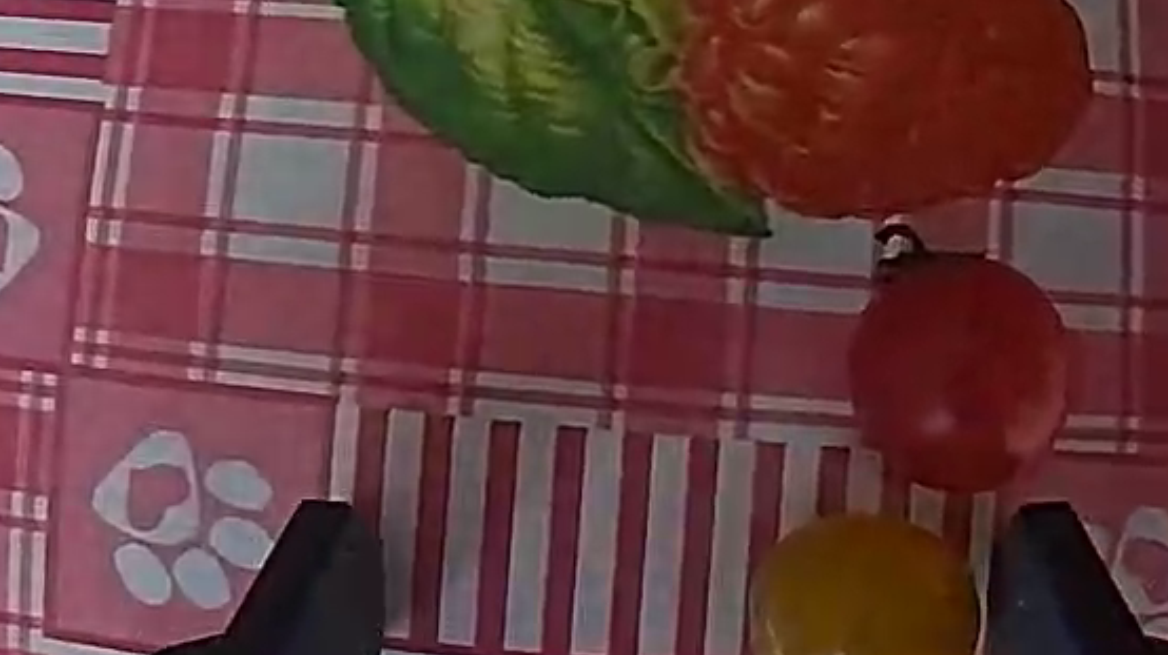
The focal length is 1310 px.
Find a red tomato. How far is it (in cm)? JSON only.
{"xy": [958, 365], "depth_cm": 11.6}
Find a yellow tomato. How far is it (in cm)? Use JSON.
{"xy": [861, 626], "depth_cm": 11.1}
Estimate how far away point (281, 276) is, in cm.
12.8
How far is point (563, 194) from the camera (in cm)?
13.1
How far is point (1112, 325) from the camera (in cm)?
13.4
